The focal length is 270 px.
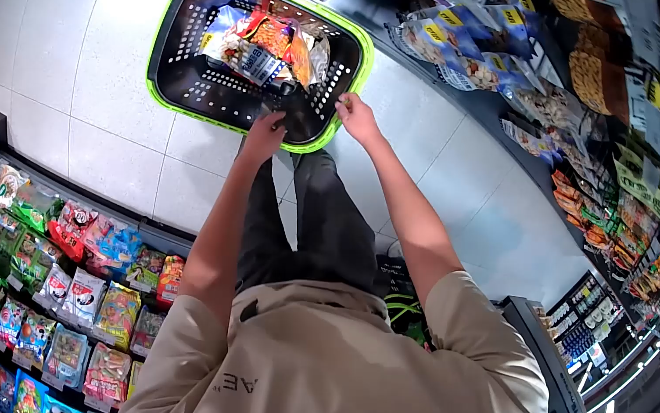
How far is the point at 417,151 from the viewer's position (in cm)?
126.4

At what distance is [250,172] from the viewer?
41.5 centimetres

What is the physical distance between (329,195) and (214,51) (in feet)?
2.06

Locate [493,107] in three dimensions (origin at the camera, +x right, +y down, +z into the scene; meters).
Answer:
(0.747, -0.440, 1.001)

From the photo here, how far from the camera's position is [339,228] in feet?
1.79

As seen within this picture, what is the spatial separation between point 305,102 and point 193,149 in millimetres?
565

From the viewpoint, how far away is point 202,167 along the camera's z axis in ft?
3.62

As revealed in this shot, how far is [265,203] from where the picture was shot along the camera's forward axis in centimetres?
63.5

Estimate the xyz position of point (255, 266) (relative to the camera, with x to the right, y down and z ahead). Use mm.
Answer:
(-146, 120, 510)

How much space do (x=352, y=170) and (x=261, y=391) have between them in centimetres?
110.4

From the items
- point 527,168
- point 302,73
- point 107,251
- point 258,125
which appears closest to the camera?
point 258,125

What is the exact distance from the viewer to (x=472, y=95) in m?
0.98

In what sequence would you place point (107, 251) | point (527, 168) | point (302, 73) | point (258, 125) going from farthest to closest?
point (527, 168) → point (107, 251) → point (302, 73) → point (258, 125)

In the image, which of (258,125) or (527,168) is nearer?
(258,125)

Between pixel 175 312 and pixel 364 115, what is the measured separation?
0.44 meters

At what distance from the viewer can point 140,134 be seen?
93.0cm

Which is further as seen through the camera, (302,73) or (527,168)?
(527,168)

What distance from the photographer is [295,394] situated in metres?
0.19

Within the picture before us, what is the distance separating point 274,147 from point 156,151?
86.2cm

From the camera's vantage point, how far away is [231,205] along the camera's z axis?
36.8cm

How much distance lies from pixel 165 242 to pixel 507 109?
1.83 m

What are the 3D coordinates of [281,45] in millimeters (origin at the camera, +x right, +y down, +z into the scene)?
(-148, -502, 728)

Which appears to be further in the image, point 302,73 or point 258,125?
point 302,73
